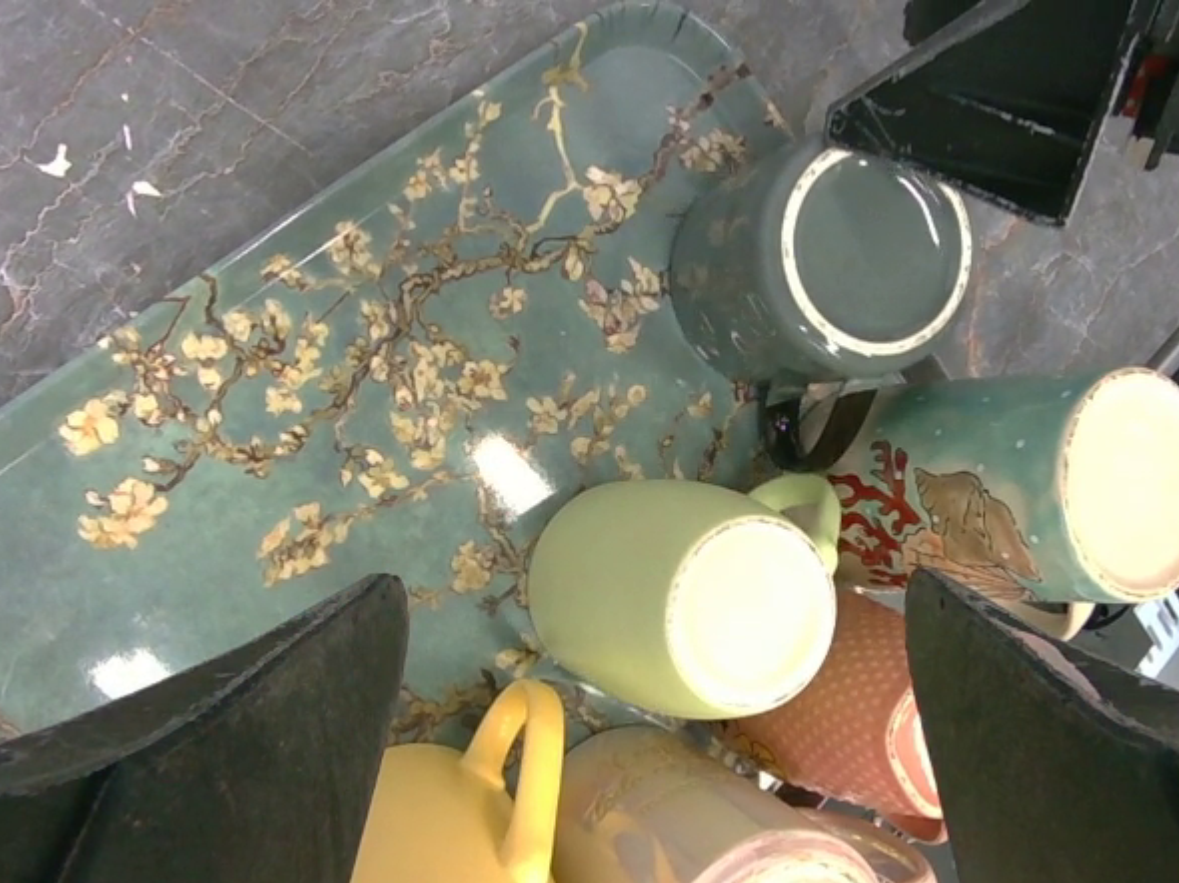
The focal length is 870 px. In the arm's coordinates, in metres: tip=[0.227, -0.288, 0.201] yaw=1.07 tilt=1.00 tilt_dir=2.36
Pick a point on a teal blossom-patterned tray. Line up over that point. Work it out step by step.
Teal blossom-patterned tray: pixel (340, 420)
Where the gripper would land: (461, 561)
Error right in the picture ≈ -0.043 m
Error up in the picture ≈ 0.051 m
Picture right, in the arm's axes = (cos(yaw), sin(yaw)) = (cos(1.07), sin(1.07)) = (0.480, 0.877)
Picture up, in the arm's axes = (-sin(yaw), cos(yaw)) = (-0.877, 0.480)
Move = error right * picture right + error up * picture up = -0.043 * (0.480, 0.877) + 0.051 * (-0.877, 0.480) = (-0.065, -0.013) m
Goal = tip + move = (0.227, -0.288) + (-0.065, -0.013) = (0.162, -0.301) m
Distance to move = sqrt((-0.065)^2 + (-0.013)^2) = 0.066 m
Lined up to begin with (within 0.02 m)? 0.066 >= 0.02, so no
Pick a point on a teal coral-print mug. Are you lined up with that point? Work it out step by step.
Teal coral-print mug: pixel (1028, 480)
Where the gripper would land: (461, 561)
Error right in the picture ≈ 0.148 m
Error up in the picture ≈ 0.025 m
Picture right, in the arm's axes = (cos(yaw), sin(yaw)) = (cos(1.07), sin(1.07)) = (0.480, 0.877)
Picture up, in the arm's axes = (-sin(yaw), cos(yaw)) = (-0.877, 0.480)
Move = error right * picture right + error up * picture up = 0.148 * (0.480, 0.877) + 0.025 * (-0.877, 0.480) = (0.049, 0.142) m
Goal = tip + move = (0.227, -0.288) + (0.049, 0.142) = (0.276, -0.146) m
Distance to move = sqrt(0.049^2 + 0.142^2) = 0.150 m
Lined up (within 0.02 m)? 0.150 >= 0.02, so no
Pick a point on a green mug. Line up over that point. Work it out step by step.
Green mug: pixel (682, 600)
Where the gripper would land: (461, 561)
Error right in the picture ≈ 0.043 m
Error up in the picture ≈ -0.008 m
Picture right, in the arm's axes = (cos(yaw), sin(yaw)) = (cos(1.07), sin(1.07)) = (0.480, 0.877)
Picture up, in the arm's axes = (-sin(yaw), cos(yaw)) = (-0.877, 0.480)
Move = error right * picture right + error up * picture up = 0.043 * (0.480, 0.877) + (-0.008) * (-0.877, 0.480) = (0.028, 0.034) m
Goal = tip + move = (0.227, -0.288) + (0.028, 0.034) = (0.255, -0.254) m
Distance to move = sqrt(0.028^2 + 0.034^2) = 0.044 m
Lined up to begin with (within 0.02 m)? 0.044 >= 0.02, so no
